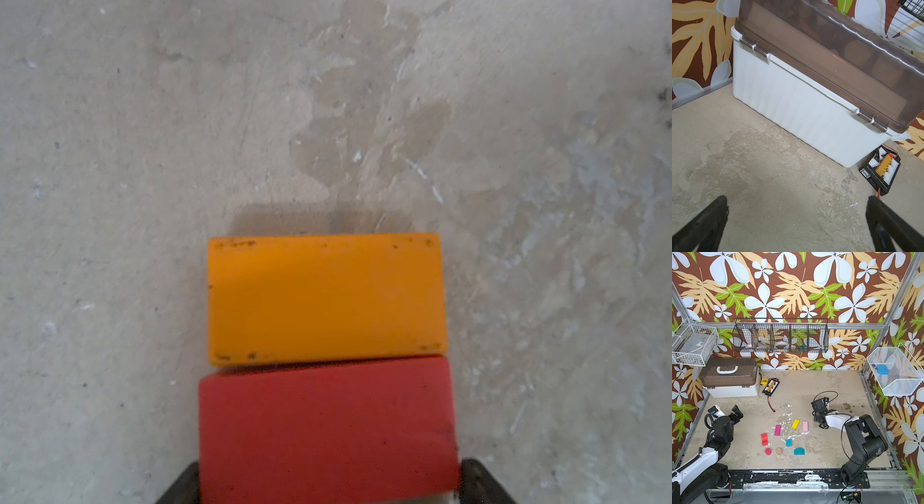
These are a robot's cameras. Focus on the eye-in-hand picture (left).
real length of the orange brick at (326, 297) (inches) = 2.3
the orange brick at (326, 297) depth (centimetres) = 9.2
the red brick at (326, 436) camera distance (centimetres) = 8.7
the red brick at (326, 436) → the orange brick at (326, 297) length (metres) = 0.030
